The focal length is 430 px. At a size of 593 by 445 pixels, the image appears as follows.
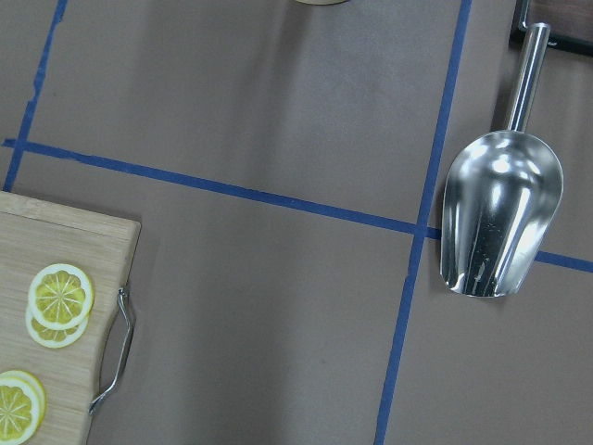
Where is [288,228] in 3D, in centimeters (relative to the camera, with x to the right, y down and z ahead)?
(-0.9, 0.7, 40.7)

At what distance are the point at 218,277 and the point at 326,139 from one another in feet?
0.550

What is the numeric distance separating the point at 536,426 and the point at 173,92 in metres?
0.461

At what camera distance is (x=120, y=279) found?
393mm

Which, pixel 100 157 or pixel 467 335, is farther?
pixel 100 157

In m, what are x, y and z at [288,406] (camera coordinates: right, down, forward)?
(-0.008, 0.169, 0.391)

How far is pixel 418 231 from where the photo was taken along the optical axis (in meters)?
0.402

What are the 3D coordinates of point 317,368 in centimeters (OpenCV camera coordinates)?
(1.8, 13.5, 39.4)

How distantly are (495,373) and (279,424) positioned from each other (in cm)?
20.2

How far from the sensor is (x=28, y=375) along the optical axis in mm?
382

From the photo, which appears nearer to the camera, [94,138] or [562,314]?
[562,314]

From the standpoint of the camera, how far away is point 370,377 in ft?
1.284

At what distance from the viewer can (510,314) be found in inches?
15.46

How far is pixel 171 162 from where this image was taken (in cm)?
41.6

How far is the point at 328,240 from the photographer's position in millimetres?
404

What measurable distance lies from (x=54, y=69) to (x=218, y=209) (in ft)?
0.725

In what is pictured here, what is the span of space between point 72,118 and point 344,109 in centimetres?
26.8

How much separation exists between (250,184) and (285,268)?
0.088 m

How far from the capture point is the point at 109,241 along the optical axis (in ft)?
1.292

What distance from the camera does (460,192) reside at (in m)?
0.376

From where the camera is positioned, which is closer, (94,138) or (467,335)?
(467,335)
